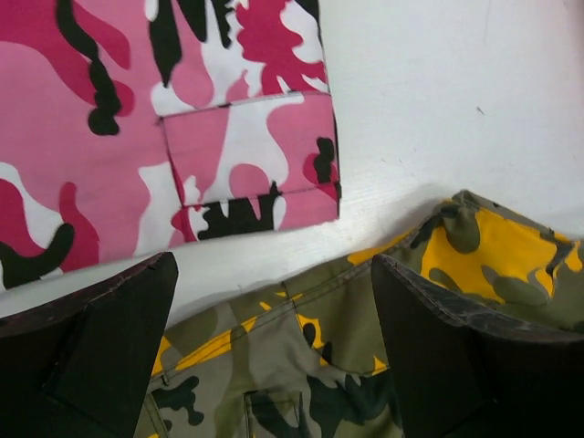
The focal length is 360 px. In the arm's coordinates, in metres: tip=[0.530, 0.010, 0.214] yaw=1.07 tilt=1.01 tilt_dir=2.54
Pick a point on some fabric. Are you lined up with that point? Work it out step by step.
Fabric: pixel (165, 123)
Going straight down, the gripper lands at: (249, 263)
Gap right in the picture ≈ -0.069 m
Gap up in the picture ≈ 0.105 m
Picture right, in the arm's axes = (cos(yaw), sin(yaw)) = (cos(1.07), sin(1.07)) = (0.480, 0.877)
Picture up, in the arm's axes = (-sin(yaw), cos(yaw)) = (-0.877, 0.480)
Move = gap right · picture right + gap up · picture up = -0.069 · (0.480, 0.877) + 0.105 · (-0.877, 0.480) = (-0.125, -0.010) m
Target = tip + move = (0.530, 0.010) + (-0.125, -0.010) = (0.405, 0.000) m
Length of the move = √((-0.125)² + (-0.010)²) = 0.125 m
Lined up (within 0.02 m)? 0.125 ≥ 0.02, so no
